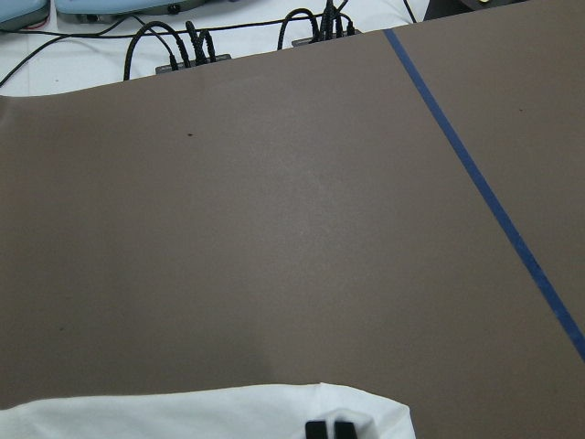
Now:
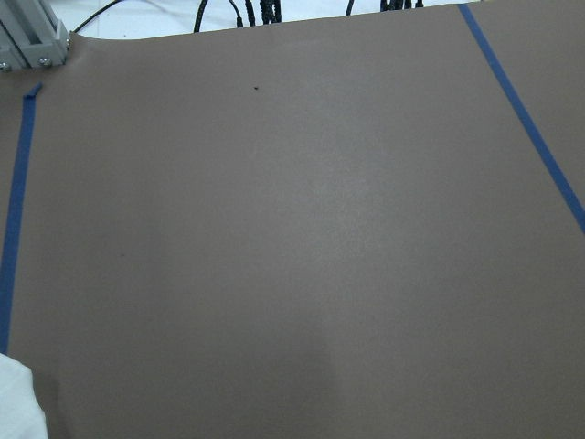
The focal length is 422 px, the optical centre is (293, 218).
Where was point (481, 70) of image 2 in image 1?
[410, 96]
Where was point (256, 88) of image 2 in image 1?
[190, 134]
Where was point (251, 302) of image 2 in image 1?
[200, 362]
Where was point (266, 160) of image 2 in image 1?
[205, 210]
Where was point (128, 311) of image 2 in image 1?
[72, 388]
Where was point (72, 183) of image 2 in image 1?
[4, 256]
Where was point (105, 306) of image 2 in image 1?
[48, 386]
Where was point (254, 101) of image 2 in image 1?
[189, 149]
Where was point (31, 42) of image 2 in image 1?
out of view
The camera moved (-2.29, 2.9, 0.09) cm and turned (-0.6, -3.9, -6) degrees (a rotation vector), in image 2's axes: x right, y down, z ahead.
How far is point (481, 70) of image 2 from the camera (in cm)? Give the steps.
Match in image 1: (410, 96)
Lens distortion: small
Without the rotation = (410, 96) rotated by (0.6, 3.9, 6) degrees = (455, 103)
Disparity in y = 103 - 70 = 33 px
Pixels from centre = 103 - 218 = -115 px
Depth = (focal length · move down - pixels from centre · move ahead) / disparity = (422 · 2.9 - (-115) · 0.09) / 33 = (1223.8 - (-10.35)) / 33 = 1234.15 / 33 = 37.4 cm
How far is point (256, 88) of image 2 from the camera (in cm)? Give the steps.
Match in image 1: (190, 134)
Lens distortion: small
Without the rotation = (190, 134) rotated by (0.6, 3.9, 6) degrees = (229, 122)
Disparity in y = 122 - 88 = 34 px
Pixels from centre = 122 - 218 = -96 px
Depth = (focal length · move down - pixels from centre · move ahead) / disparity = (422 · 2.9 - (-96) · 0.09) / 34 = (1223.8 - (-8.64)) / 34 = 1232.44 / 34 = 36.2 cm
